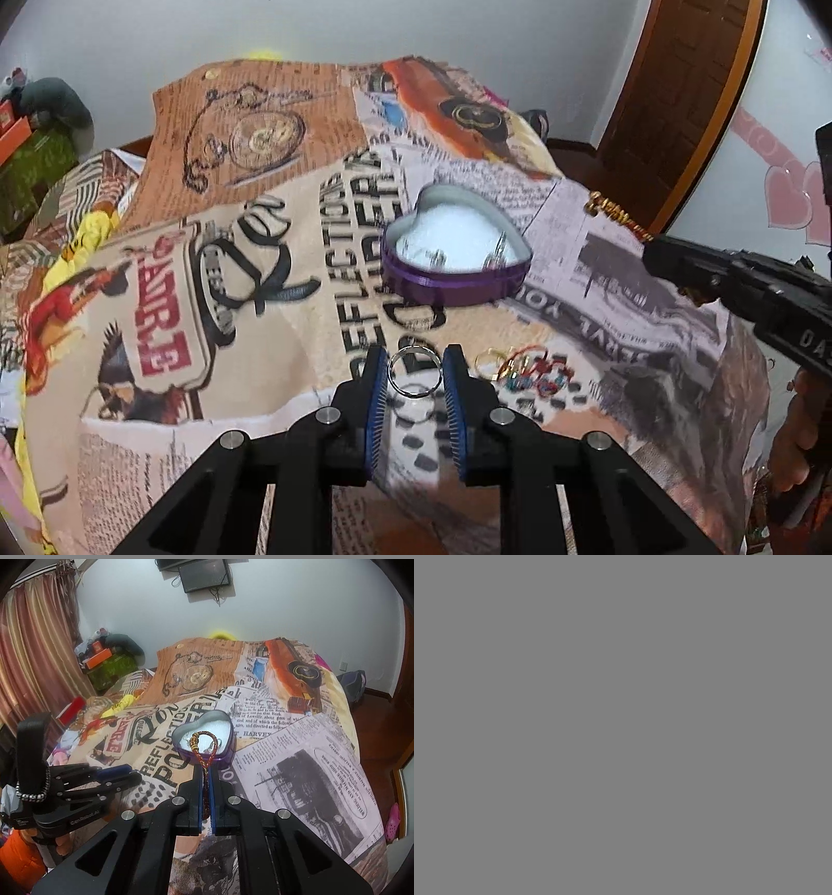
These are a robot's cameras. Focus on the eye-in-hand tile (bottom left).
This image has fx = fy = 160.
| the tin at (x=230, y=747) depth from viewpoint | 23 cm |
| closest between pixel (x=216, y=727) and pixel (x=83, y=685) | Pixel (x=216, y=727) |
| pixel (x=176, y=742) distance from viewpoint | 25 cm |
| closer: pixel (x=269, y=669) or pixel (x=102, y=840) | Pixel (x=102, y=840) |
